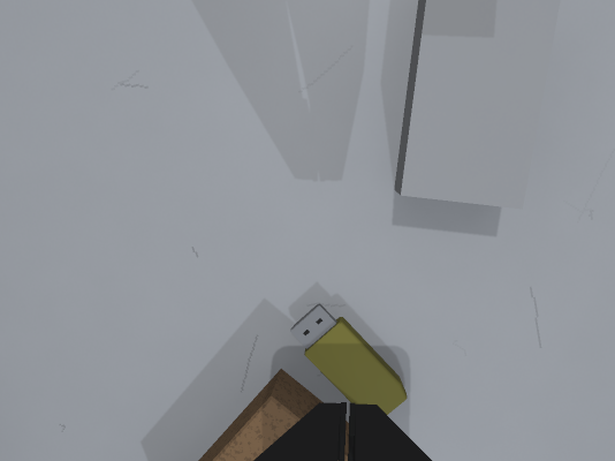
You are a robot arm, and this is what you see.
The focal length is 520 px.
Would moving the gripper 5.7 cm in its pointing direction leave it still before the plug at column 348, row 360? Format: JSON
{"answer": false}

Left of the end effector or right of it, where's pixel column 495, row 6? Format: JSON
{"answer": "right"}

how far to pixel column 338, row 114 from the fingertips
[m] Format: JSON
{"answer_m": 0.096}

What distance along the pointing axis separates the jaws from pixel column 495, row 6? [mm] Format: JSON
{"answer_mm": 29}

